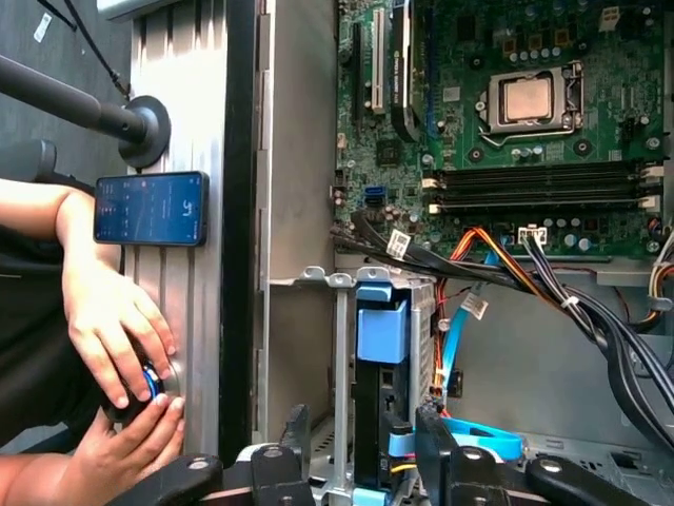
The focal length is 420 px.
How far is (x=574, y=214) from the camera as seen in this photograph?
30.0 cm

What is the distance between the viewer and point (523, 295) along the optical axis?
1.093 ft

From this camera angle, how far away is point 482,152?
32.8 cm

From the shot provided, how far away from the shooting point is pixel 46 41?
70.47 inches

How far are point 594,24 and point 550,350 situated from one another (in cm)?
24.6

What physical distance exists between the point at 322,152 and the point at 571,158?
7.56 inches

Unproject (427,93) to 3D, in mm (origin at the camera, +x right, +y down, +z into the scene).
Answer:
(70, -128, 324)

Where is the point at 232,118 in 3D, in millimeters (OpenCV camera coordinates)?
(-57, -76, 227)

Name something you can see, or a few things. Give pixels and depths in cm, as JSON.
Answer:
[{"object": "phone", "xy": [151, 207], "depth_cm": 45.8}]

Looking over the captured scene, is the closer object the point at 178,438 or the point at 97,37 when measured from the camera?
the point at 178,438

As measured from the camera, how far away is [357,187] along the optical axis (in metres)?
0.364

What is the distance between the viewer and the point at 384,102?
35.0 centimetres

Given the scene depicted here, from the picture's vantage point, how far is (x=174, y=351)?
0.453 metres

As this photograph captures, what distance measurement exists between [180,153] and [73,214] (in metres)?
0.206

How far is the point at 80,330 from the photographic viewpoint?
0.419 m

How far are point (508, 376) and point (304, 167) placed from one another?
234 mm

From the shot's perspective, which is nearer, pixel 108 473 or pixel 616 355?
pixel 616 355

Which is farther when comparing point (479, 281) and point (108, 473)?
point (108, 473)
